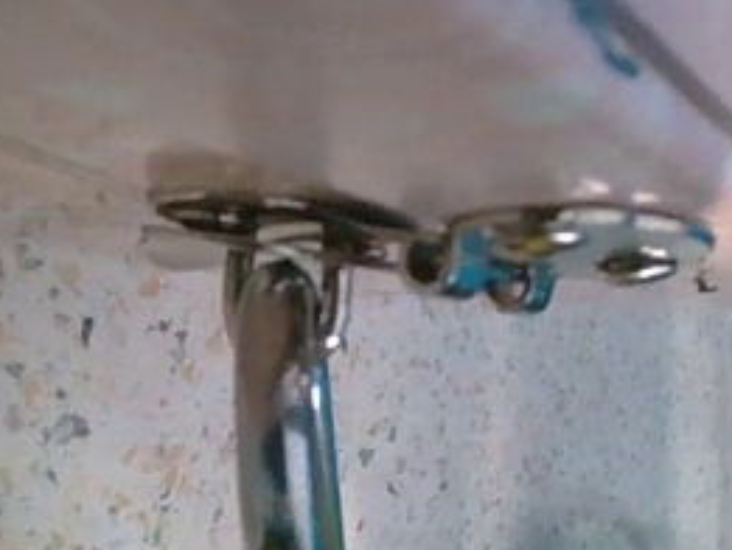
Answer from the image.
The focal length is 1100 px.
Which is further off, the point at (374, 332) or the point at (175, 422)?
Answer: The point at (374, 332)
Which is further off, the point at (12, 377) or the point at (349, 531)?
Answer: The point at (349, 531)
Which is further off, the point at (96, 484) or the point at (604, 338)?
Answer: The point at (604, 338)
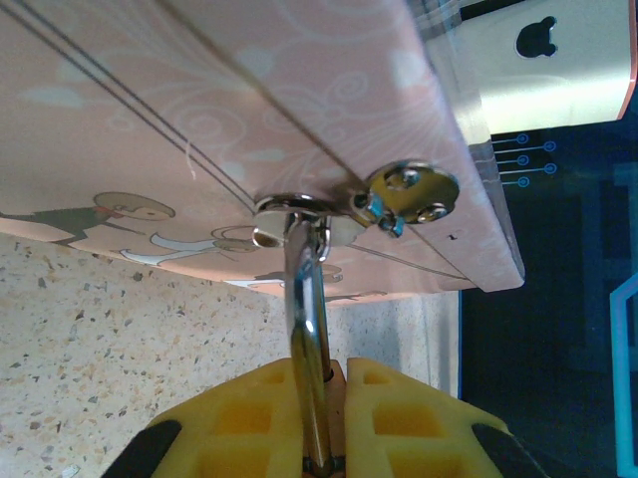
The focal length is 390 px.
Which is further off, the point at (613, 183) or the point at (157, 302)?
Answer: The point at (613, 183)
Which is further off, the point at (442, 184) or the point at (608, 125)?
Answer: The point at (608, 125)
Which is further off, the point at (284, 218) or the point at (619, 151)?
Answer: The point at (619, 151)
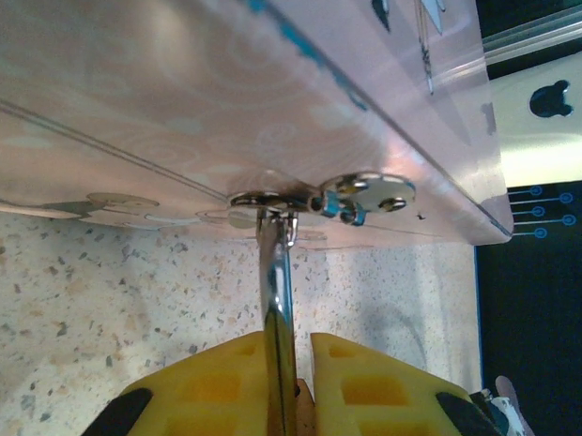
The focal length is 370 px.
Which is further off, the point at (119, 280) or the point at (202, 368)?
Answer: The point at (119, 280)
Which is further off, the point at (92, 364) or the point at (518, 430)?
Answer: The point at (518, 430)
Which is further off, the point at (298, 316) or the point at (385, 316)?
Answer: The point at (385, 316)
